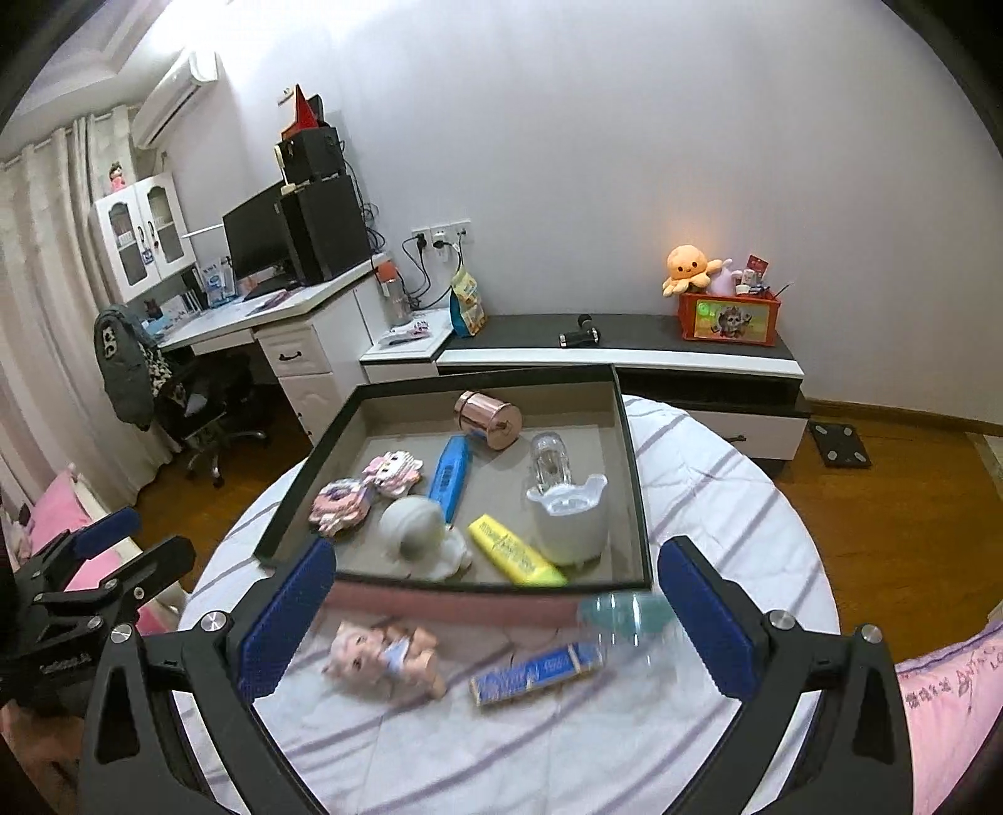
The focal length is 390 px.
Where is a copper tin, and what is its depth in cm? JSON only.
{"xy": [489, 419], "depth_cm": 35.0}
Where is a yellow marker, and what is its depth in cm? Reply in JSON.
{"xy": [514, 552], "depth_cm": 26.4}
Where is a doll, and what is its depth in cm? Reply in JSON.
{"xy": [386, 652], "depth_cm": 20.2}
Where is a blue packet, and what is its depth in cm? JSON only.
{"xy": [536, 673], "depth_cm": 19.6}
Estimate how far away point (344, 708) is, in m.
0.196
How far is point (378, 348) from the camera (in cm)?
133.7
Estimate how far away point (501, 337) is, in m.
1.312
